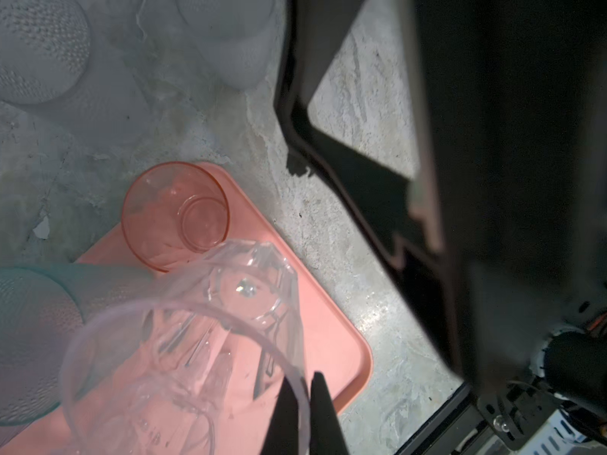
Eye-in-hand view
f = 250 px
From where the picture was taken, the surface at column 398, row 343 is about 27.4 cm away.
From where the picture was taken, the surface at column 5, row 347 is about 13.6 cm away.
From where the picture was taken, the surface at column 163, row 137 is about 25.9 cm away.
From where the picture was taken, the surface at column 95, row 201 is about 25.2 cm away.
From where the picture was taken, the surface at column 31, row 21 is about 15.8 cm away.
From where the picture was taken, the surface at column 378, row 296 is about 27.4 cm away.
